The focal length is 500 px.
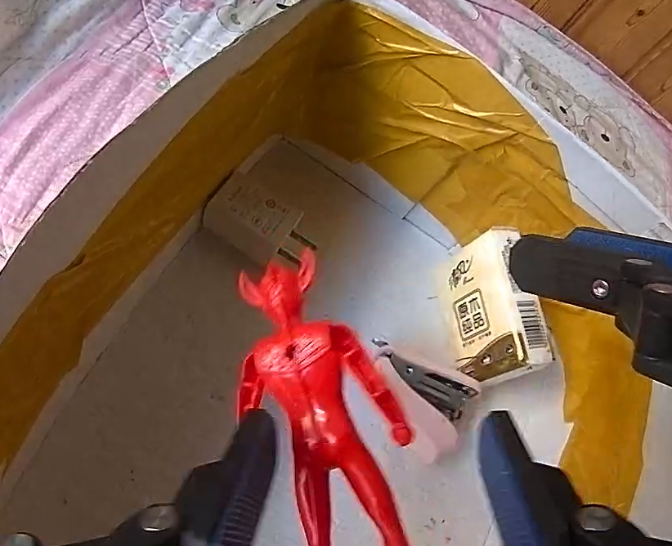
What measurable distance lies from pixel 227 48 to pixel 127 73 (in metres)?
0.169

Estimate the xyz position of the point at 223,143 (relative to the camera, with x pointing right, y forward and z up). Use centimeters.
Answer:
(-5.1, 21.6, 5.8)

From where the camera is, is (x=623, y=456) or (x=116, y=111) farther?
(x=116, y=111)

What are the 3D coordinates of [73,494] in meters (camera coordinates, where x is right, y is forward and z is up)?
(-0.116, 0.182, -0.094)

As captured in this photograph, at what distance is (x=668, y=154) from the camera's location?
48.8 cm

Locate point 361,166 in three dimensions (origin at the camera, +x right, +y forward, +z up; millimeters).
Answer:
(14, 283, 61)

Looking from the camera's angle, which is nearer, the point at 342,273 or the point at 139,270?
the point at 139,270

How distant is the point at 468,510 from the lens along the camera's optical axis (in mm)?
239

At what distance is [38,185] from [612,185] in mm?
293

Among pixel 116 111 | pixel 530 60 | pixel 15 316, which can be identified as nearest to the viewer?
pixel 15 316

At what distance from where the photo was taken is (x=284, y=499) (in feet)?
0.700

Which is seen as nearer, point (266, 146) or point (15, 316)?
point (15, 316)

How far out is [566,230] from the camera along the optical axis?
245mm

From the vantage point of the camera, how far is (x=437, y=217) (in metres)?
0.289

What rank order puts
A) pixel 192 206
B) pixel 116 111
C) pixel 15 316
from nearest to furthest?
pixel 15 316, pixel 192 206, pixel 116 111

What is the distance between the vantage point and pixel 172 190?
19.3 centimetres

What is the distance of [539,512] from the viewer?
7.4 centimetres

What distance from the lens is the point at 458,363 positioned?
0.267 metres

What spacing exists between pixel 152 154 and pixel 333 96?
0.412ft

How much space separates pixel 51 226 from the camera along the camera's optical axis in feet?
0.386

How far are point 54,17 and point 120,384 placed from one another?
243 millimetres

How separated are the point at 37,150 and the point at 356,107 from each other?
0.180 metres

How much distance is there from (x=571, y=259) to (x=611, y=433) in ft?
0.403
